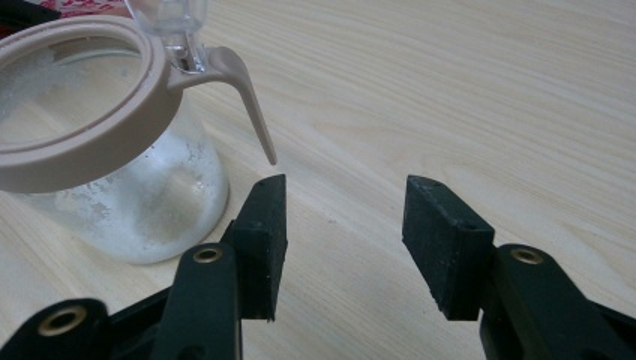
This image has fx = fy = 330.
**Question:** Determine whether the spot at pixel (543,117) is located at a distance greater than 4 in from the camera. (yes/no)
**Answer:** yes

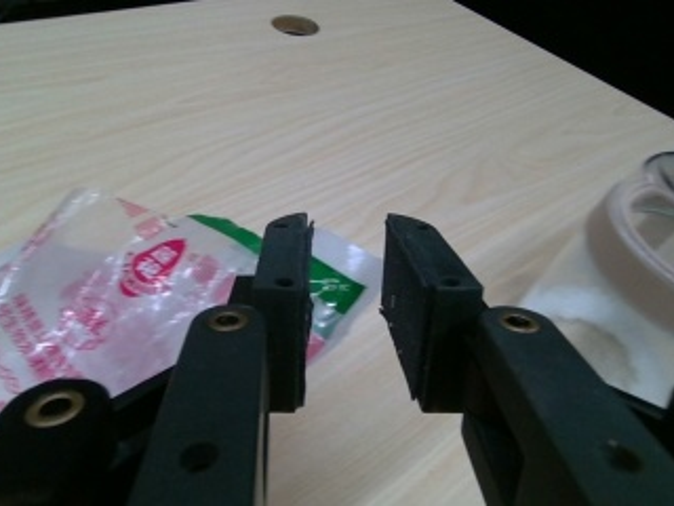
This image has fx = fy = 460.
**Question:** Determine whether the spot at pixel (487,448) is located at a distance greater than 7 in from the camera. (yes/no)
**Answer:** no

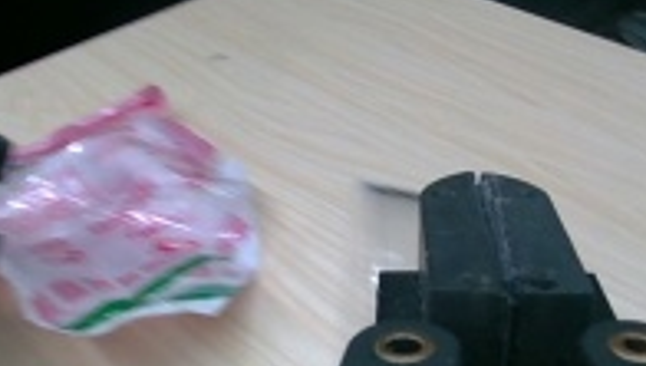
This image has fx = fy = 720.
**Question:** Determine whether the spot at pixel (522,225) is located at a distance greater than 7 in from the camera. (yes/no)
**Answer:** no

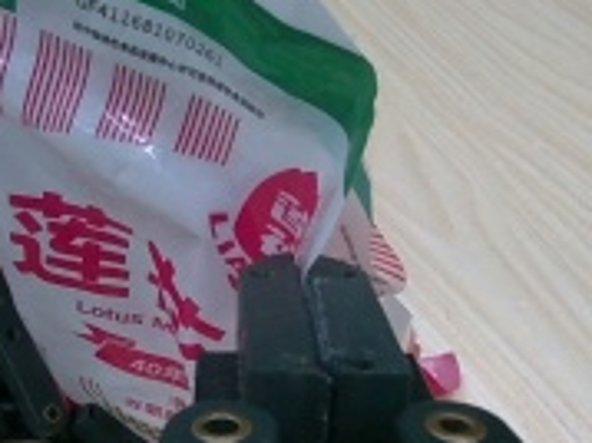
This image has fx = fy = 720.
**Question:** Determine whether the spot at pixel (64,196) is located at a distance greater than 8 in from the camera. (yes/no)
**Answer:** no

